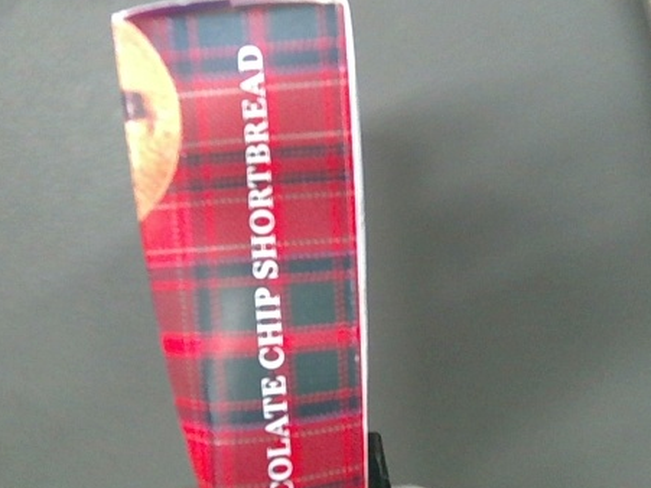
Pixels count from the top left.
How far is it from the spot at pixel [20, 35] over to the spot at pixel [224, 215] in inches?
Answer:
8.7 inches
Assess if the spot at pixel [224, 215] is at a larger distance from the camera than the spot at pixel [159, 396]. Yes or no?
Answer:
no
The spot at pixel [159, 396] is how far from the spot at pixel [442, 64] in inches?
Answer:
8.5 inches
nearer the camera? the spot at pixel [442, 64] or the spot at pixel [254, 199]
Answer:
the spot at pixel [254, 199]
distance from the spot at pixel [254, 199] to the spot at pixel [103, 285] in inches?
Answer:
8.4 inches
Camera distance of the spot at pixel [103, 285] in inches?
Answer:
10.9 inches
